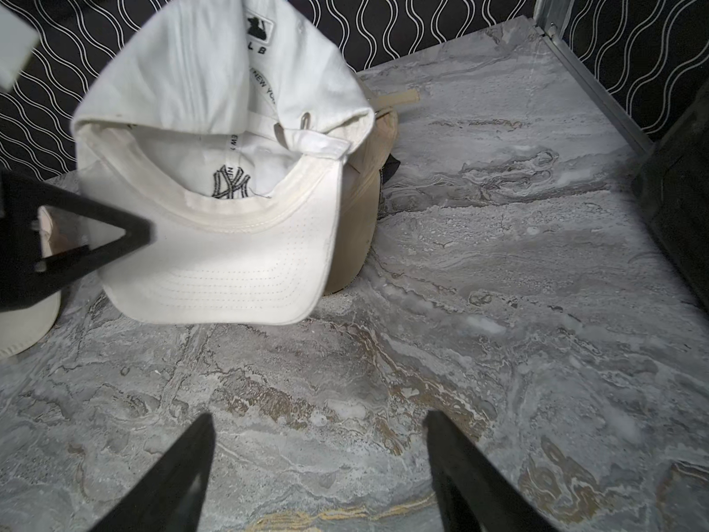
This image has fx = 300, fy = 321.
which is deeper point x=504, y=295 or point x=300, y=510
[1] point x=504, y=295
[2] point x=300, y=510
Answer: [1]
So is point x=621, y=392 further from the camera than 100 millimeters, would you say?
[1] Yes
[2] No
Answer: [1]
How far is point x=402, y=174 from me, looking through this camera?
[1] 213 millimeters
[2] 839 millimeters
[3] 423 millimeters
[4] 108 millimeters
Answer: [3]
In this picture, how far from the camera is point x=18, y=493?
[1] 154 millimeters
[2] 314 millimeters
Answer: [2]
Compute the depth of point x=179, y=214 in camera coordinates.
[1] 333 millimeters
[2] 218 millimeters
Answer: [2]
